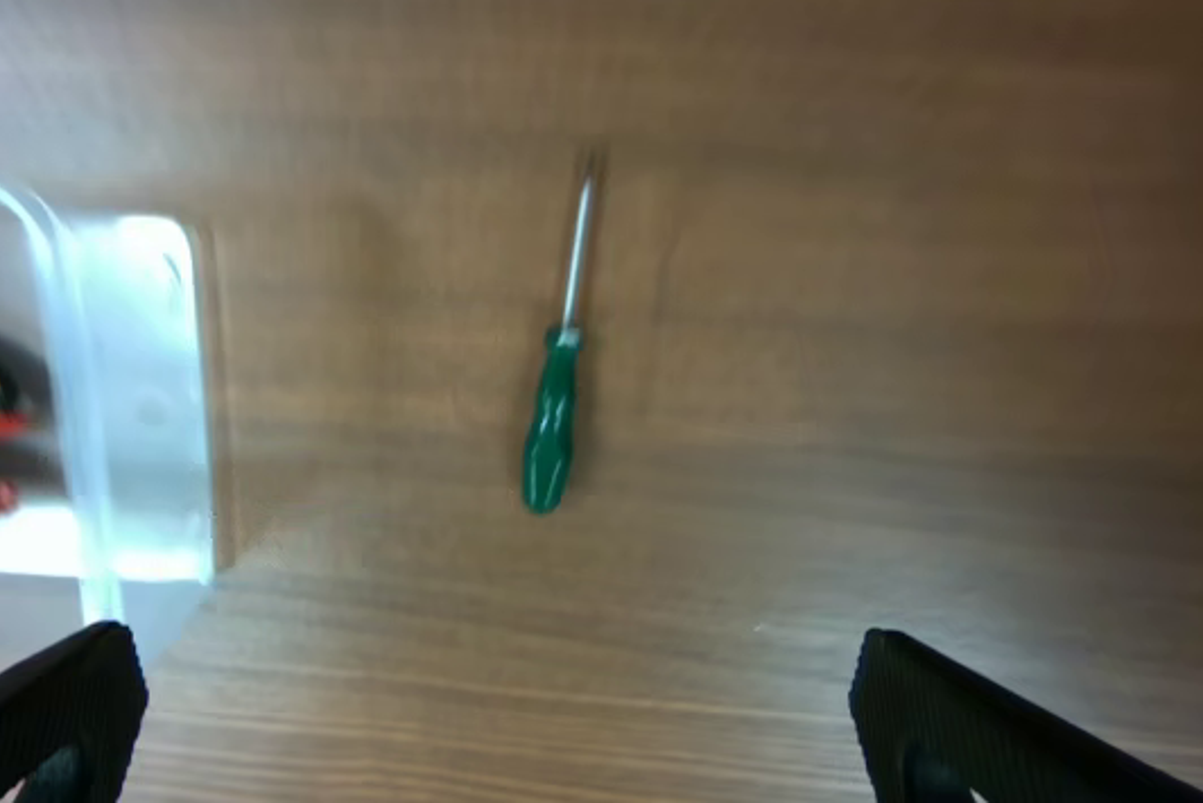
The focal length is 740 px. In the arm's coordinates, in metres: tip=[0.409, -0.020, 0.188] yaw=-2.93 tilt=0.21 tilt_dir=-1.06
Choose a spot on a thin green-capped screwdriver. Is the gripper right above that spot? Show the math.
Thin green-capped screwdriver: pixel (548, 433)
Where the gripper would land: (534, 367)
Offset right in the image ≈ 0.005 m
Offset up in the image ≈ -0.023 m
Image right, in the arm's axes = (cos(yaw), sin(yaw)) = (cos(-2.93), sin(-2.93)) = (-0.978, -0.210)
Image up, in the arm's axes = (-sin(yaw), cos(yaw)) = (0.210, -0.978)
Move = offset right * image right + offset up * image up = 0.005 * (-0.978, -0.210) + (-0.023) * (0.210, -0.978) = (-0.010, 0.021) m
New position = tip + move = (0.409, -0.020) + (-0.010, 0.021) = (0.399, 0.001) m
Length of the move = sqrt((-0.010)^2 + 0.021^2) = 0.023 m
Lined up (within 0.02 m)? 0.023 >= 0.02, so no
